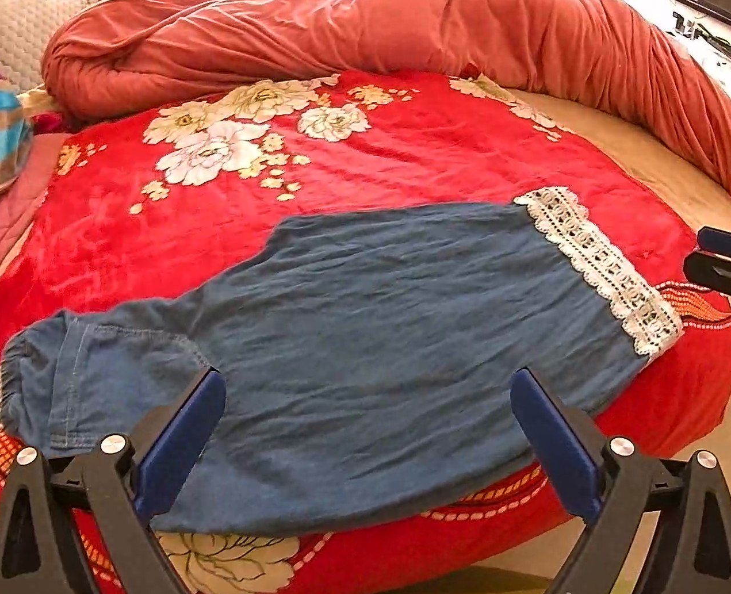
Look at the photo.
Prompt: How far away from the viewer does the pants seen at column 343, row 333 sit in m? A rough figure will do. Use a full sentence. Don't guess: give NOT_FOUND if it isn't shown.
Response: From the viewpoint of this photo, the pants seen at column 343, row 333 are 0.23 meters away.

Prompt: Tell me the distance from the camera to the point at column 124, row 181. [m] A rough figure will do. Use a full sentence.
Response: Measured from the camera, the point at column 124, row 181 is 0.38 meters away.

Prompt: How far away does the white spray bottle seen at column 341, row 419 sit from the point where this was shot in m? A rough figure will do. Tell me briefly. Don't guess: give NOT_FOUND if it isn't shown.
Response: NOT_FOUND

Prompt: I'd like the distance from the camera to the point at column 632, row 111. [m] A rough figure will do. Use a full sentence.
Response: From the lens, the point at column 632, row 111 is about 0.56 meters away.

